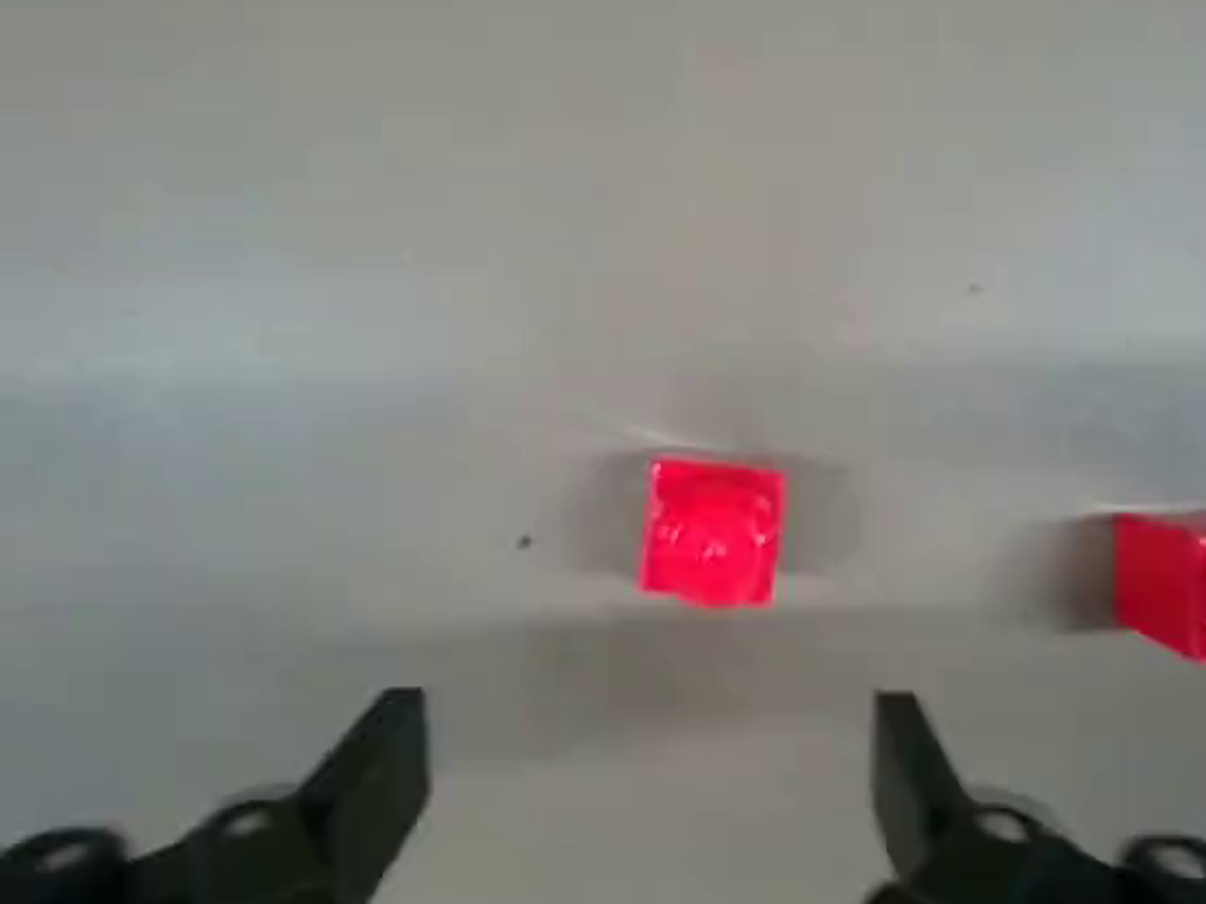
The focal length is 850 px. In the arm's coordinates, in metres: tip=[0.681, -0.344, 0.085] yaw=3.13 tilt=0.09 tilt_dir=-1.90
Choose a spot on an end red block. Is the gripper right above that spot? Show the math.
End red block: at (715, 531)
Spot straight below the gripper: (666, 610)
Gap right in the image ~ 0.013 m
Gap up in the image ~ 0.026 m
Image right, in the arm's axes = (cos(yaw), sin(yaw)) = (cos(3.13), sin(3.13)) = (-1.000, 0.012)
Image up, in the arm's axes = (-sin(yaw), cos(yaw)) = (-0.012, -1.000)
Move = gap right * image right + gap up * image up = 0.013 * (-1.000, 0.012) + 0.026 * (-0.012, -1.000) = (-0.013, -0.026) m
Target = tip + move = (0.681, -0.344) + (-0.013, -0.026) = (0.668, -0.370) m
Length of the move = sqrt((-0.013)**2 + (-0.026)**2) = 0.029 m
Lined up (within 0.02 m)? 0.029 >= 0.02, so no
